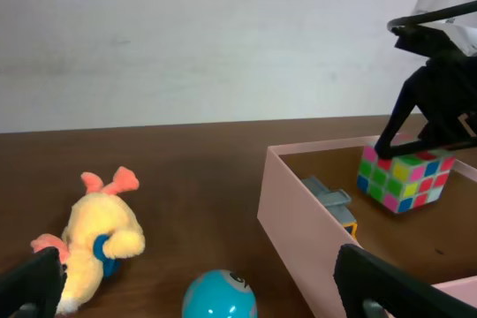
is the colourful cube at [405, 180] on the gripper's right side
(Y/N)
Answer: Y
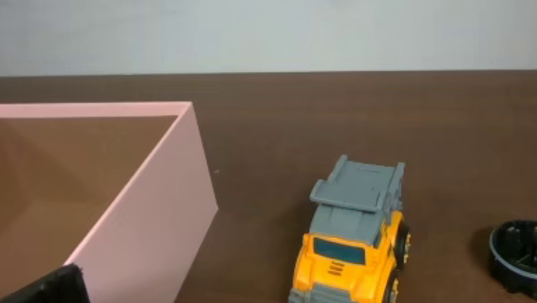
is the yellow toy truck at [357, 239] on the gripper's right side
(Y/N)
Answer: Y
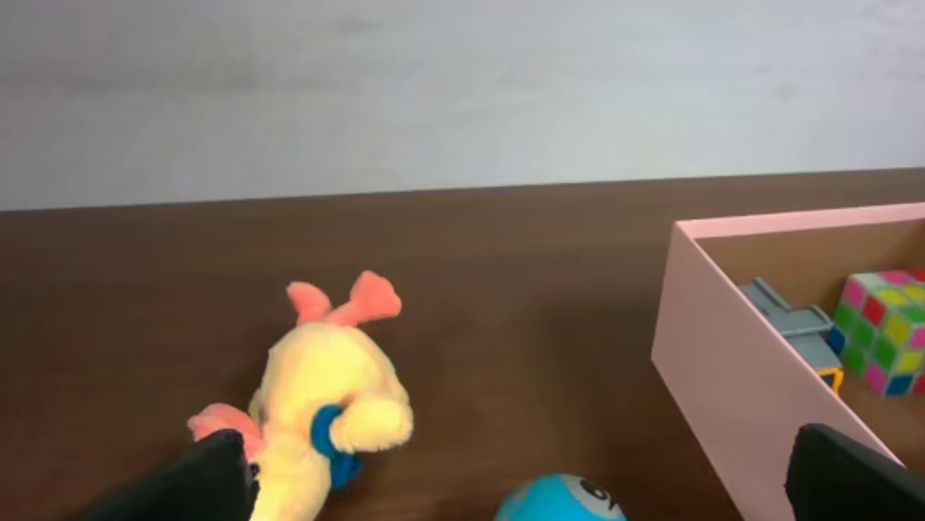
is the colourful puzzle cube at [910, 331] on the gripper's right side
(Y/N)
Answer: Y
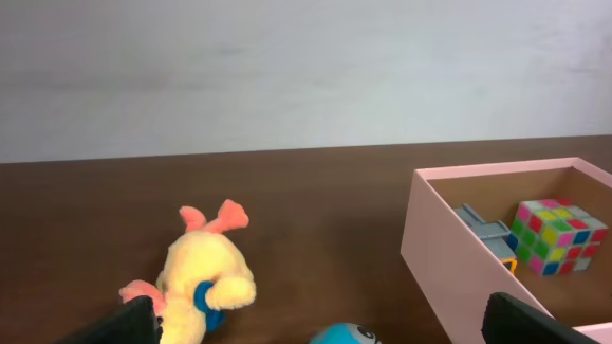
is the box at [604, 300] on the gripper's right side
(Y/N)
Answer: Y
